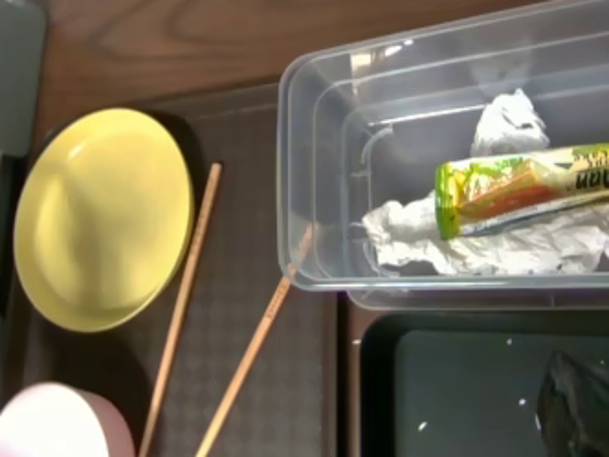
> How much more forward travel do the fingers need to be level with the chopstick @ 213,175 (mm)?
351 millimeters
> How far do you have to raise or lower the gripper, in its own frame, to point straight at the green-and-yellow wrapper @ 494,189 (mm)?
Down 72 millimeters
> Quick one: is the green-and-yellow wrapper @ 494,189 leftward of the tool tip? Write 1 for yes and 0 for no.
0
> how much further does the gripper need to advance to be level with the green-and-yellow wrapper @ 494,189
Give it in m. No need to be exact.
0.23 meters
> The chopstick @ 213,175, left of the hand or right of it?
Left
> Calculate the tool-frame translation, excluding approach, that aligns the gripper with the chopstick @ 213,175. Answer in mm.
Left 22 millimeters and down 118 millimeters
